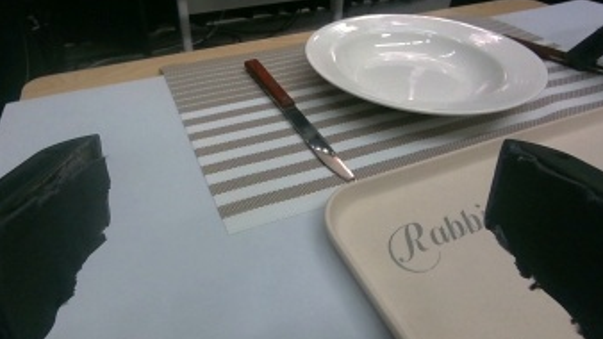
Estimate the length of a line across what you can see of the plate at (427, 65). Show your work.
Physical span ≈ 20.6 cm
Edges: (305, 49), (546, 80)
Span in the image = √((546 - 305)² + (80 - 49)²) = 243 px
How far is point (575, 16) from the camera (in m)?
0.535
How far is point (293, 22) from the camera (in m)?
2.239
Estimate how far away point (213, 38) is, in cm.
206.7
